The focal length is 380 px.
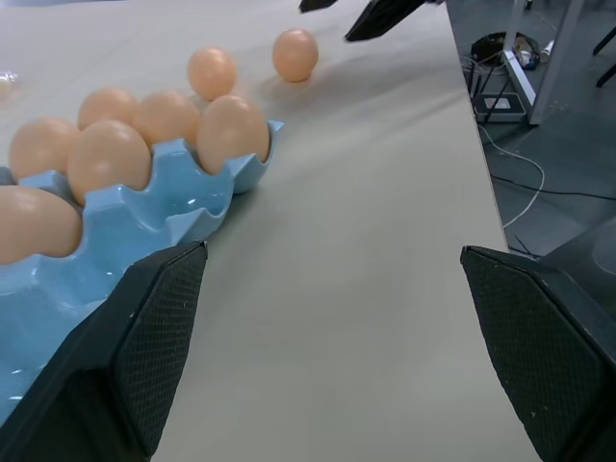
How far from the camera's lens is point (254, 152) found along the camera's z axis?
0.653 ft

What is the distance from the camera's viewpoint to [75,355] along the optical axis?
5.7cm

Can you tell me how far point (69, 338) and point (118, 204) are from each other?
12.0 centimetres

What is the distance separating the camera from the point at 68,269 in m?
0.154

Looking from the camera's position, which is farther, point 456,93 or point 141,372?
point 456,93

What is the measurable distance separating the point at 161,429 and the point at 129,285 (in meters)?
0.028

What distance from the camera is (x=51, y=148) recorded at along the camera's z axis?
7.72 inches

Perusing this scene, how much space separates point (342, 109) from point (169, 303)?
0.237 metres

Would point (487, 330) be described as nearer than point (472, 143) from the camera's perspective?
Yes

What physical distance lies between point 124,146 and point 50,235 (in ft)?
0.181

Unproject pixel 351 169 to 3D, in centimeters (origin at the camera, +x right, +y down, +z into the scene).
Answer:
(2.7, -3.8, 22.9)

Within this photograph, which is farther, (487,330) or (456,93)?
(456,93)

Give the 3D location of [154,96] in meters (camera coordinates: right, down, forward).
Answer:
(-0.084, -0.075, 0.208)

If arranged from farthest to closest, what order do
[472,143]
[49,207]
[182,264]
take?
[472,143] > [49,207] > [182,264]

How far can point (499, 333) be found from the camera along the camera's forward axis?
0.083 m

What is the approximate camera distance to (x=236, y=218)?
0.219 m

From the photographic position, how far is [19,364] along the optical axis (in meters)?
0.137

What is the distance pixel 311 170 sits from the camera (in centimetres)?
23.2

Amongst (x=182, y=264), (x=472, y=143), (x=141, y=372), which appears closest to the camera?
(x=141, y=372)

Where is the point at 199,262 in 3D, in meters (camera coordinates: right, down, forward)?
(-0.028, 0.008, 0.098)

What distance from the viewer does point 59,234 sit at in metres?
0.159

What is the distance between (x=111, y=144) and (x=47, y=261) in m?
0.065

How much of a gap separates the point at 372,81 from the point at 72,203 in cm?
23.3
